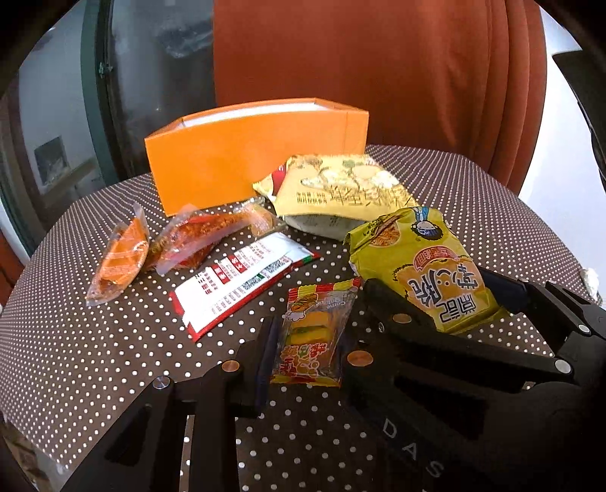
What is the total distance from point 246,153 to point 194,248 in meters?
0.137

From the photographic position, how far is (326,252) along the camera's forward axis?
215 mm

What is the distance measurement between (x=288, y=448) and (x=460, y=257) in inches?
5.76

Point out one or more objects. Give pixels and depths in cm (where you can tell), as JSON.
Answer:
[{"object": "white-and-red flat packet", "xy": [242, 276], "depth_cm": 18.7}, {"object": "small clear gummy-candy packet", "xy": [314, 333]}, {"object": "pale yellow chips bag", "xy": [341, 189], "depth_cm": 18.1}, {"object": "brown polka-dot tablecloth", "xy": [94, 360]}, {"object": "open orange box", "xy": [246, 163], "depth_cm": 26.0}, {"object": "orange curtain", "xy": [378, 68], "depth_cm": 36.1}]

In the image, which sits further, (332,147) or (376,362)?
(332,147)

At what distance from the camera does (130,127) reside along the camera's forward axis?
0.477 metres

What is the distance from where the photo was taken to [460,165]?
450mm

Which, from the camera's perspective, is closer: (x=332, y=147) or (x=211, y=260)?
(x=211, y=260)

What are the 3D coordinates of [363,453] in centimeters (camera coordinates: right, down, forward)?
(3.3, 10.8, 9.6)

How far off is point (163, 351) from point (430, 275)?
18.2 centimetres

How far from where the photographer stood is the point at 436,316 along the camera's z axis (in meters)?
0.097

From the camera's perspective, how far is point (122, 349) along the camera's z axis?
13.6 cm

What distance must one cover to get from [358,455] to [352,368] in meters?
0.086

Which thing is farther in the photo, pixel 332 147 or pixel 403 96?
pixel 403 96

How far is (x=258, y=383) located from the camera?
0.068 m

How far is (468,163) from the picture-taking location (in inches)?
18.59

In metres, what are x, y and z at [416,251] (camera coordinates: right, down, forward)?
(0.061, -0.006, 0.119)

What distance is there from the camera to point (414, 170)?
1.272 feet
